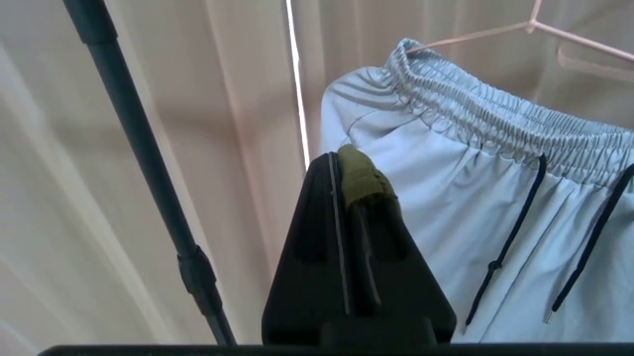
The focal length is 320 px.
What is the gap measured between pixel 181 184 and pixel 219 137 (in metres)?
0.138

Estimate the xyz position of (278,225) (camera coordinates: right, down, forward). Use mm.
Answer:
(-75, 106, 716)

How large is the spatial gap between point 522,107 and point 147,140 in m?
0.309

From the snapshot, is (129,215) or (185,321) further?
(185,321)

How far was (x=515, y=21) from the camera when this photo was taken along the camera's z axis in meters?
0.516

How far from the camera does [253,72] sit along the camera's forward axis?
527 millimetres

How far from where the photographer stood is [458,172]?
303mm

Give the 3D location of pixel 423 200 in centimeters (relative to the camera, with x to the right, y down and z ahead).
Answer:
(12.0, 2.4, 34.4)

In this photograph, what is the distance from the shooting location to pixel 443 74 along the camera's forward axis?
28.6cm

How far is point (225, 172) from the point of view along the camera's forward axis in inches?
23.84

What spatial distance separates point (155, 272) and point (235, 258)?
0.193 m

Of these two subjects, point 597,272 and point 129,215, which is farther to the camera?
point 129,215

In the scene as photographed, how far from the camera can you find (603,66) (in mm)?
559

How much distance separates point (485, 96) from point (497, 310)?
0.700 ft

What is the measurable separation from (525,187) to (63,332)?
1.129 meters

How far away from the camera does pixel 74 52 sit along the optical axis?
0.497 m

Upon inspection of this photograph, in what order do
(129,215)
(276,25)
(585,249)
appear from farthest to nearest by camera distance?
(129,215)
(276,25)
(585,249)

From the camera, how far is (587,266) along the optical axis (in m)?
0.251

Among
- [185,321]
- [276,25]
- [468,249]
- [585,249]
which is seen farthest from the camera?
[185,321]

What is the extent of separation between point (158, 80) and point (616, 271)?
1.938 feet

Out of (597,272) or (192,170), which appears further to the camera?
(192,170)

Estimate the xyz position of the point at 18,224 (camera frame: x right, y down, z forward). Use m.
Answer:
(-0.610, 0.097, 0.661)

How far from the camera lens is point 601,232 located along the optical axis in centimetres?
23.5
